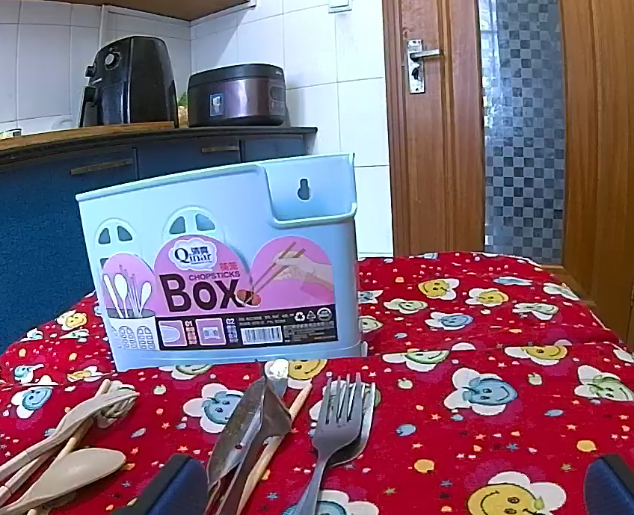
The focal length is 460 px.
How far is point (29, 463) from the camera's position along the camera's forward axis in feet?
0.65

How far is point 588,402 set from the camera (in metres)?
0.20

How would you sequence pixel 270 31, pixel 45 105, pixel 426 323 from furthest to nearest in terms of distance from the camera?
pixel 270 31, pixel 45 105, pixel 426 323

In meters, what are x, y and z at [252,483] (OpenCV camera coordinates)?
(-0.031, 0.097, 0.182)

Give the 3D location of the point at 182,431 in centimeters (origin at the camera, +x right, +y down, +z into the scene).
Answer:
(-7.6, 9.1, 22.8)

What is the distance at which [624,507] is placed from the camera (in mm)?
67

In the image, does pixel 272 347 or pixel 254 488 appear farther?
pixel 272 347

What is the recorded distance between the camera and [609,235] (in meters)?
1.20

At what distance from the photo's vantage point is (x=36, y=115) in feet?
3.64

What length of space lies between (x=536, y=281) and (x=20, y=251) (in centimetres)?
74.8

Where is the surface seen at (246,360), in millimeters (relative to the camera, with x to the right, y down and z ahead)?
(-47, 66, 291)

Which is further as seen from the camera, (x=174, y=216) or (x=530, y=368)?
(x=174, y=216)

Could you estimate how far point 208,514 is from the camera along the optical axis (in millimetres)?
166

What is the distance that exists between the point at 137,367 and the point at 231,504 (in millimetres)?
171

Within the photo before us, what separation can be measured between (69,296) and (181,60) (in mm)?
1246

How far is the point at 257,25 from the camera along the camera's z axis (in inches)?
61.24

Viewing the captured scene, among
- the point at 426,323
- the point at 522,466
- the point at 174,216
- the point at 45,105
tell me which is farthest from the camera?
the point at 45,105

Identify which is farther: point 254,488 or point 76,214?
point 76,214

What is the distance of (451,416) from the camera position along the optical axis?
0.21 meters

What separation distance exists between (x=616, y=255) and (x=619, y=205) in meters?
0.16

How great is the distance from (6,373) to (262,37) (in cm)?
151.1

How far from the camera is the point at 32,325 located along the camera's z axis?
66.8cm

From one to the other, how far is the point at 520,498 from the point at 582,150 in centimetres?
133.1
